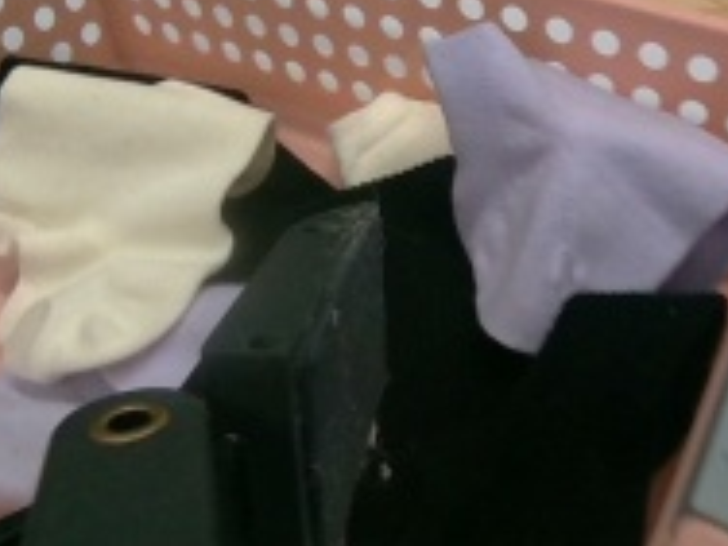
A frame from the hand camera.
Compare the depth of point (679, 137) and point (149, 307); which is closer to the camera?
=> Point (679, 137) is closer to the camera.
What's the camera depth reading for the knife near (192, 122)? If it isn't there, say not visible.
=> not visible
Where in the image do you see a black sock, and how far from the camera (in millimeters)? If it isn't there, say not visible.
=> (540, 497), 184 mm
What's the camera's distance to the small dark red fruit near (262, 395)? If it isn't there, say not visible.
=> not visible
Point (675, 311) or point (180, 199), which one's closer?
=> That's point (675, 311).
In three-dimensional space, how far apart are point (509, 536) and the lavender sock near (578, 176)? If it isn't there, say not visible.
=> roughly 88 mm
